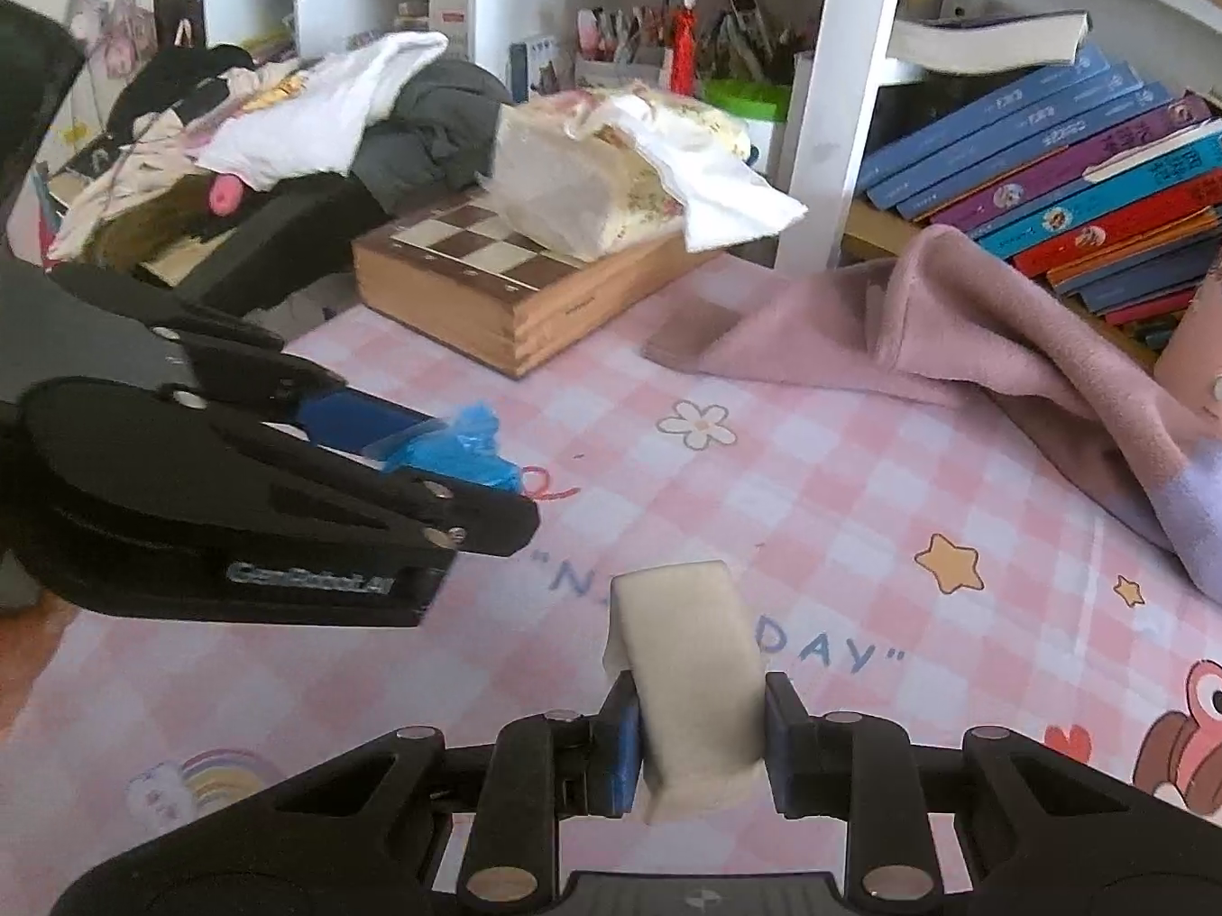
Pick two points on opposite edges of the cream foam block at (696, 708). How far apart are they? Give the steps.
True size ~ 5.3 cm
Opposite edges: (656, 567), (725, 805)
Size in pixels = sqrt((725 - 656)**2 + (805 - 567)**2) = 248 px
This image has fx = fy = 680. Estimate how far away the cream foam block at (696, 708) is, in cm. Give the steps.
Depth = focal length * true size / size in pixels = 680 * 5.3 / 248 = 14.5 cm
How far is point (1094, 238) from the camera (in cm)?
39.0
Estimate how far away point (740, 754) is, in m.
0.12
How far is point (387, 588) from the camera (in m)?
0.12
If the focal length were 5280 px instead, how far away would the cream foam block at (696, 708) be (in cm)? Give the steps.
Depth = focal length * true size / size in pixels = 5280 * 5.3 / 248 = 112.8 cm
